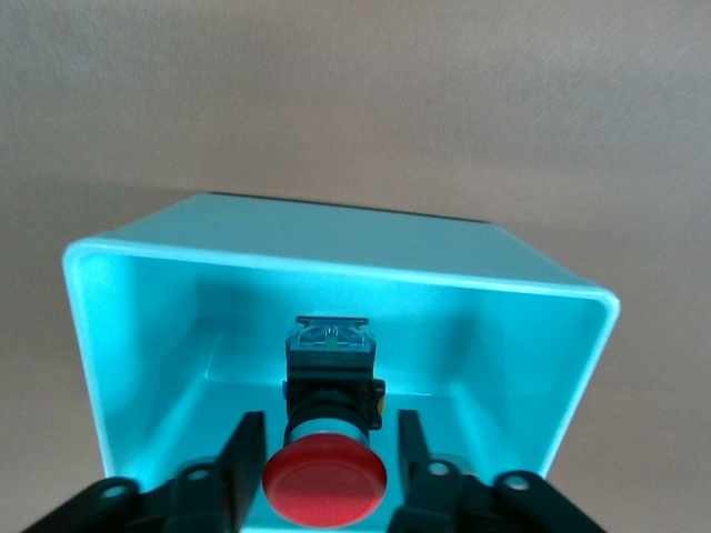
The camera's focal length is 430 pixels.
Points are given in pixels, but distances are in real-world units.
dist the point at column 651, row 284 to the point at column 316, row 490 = 17.2 cm
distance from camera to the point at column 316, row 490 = 12.7 cm
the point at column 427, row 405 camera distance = 20.8 cm
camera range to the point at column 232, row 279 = 18.6 cm
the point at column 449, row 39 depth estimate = 15.0 cm
